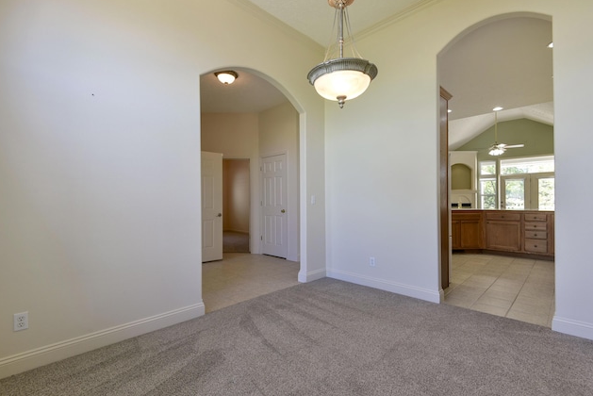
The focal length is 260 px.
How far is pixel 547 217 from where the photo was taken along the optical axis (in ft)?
16.7

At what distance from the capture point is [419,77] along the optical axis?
306 centimetres

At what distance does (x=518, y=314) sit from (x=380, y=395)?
6.82 ft

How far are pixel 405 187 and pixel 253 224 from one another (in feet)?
12.3

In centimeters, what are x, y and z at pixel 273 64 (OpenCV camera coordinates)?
(-29, -168, 331)

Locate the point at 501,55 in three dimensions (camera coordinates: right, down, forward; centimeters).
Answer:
(272, -190, 349)

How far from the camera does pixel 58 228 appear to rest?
192cm

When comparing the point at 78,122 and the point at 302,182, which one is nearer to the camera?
the point at 78,122

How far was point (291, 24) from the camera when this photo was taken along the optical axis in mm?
3359

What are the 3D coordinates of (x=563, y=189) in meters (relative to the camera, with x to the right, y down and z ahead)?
(2.27, -0.08, 2.24)

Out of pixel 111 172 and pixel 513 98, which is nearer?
pixel 111 172

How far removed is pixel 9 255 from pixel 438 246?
3.72m

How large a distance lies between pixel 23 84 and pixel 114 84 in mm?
544

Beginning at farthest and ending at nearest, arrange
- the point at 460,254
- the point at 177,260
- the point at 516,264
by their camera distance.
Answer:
the point at 460,254
the point at 516,264
the point at 177,260

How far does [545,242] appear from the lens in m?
5.08

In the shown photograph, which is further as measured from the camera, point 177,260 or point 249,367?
point 177,260

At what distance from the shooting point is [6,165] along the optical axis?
175cm

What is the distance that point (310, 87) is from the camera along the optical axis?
148 inches

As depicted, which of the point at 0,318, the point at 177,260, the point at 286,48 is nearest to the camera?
the point at 0,318

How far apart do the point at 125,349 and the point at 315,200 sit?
267cm

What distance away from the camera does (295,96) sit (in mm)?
3547

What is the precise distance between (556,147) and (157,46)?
3.63 meters

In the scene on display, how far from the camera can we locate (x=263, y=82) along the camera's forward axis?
4422mm
